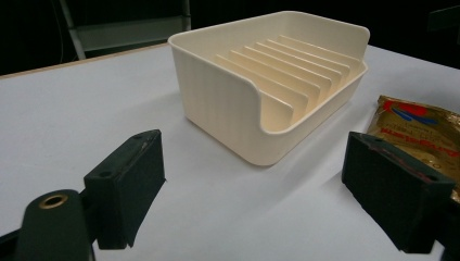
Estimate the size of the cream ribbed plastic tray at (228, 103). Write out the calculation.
Actual span ~ 24.0 cm
Opposite edges: (183, 107), (367, 68)
Span in the image = sqrt((367 - 183)**2 + (107 - 68)**2) = 188 px
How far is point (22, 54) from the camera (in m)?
1.217
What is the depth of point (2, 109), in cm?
28.2
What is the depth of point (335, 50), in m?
0.330
